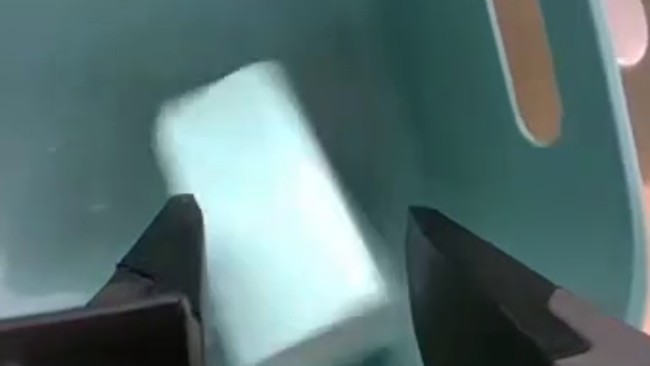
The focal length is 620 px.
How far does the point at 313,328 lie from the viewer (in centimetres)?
12.5

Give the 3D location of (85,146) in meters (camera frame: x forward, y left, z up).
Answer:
(0.157, 0.061, 0.009)

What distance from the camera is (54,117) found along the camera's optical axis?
155 mm

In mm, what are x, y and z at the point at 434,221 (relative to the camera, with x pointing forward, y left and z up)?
(99, -17, -6)

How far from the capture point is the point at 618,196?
0.106 metres

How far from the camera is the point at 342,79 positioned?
0.169 m

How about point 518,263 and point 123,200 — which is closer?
point 518,263

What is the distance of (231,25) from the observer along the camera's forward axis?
16.3 cm

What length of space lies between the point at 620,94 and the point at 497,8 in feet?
0.109

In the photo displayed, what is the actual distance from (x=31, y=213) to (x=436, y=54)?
0.108m

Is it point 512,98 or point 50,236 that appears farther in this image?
point 50,236

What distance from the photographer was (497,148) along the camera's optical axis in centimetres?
13.4

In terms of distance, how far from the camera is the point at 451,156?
152 mm

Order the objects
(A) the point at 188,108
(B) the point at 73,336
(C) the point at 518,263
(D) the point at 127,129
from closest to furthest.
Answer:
(B) the point at 73,336 < (C) the point at 518,263 < (A) the point at 188,108 < (D) the point at 127,129

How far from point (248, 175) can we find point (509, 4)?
6.4cm

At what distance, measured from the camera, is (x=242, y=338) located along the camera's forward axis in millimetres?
125

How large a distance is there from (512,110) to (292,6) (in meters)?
0.070

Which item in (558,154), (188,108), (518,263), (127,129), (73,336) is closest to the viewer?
(73,336)

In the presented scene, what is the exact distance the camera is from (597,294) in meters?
0.114

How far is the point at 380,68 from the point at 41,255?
10.0 cm

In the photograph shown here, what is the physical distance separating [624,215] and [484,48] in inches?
1.74

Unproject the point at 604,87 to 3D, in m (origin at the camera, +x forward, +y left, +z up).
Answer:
(0.102, -0.046, 0.016)

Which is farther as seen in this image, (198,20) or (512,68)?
(198,20)
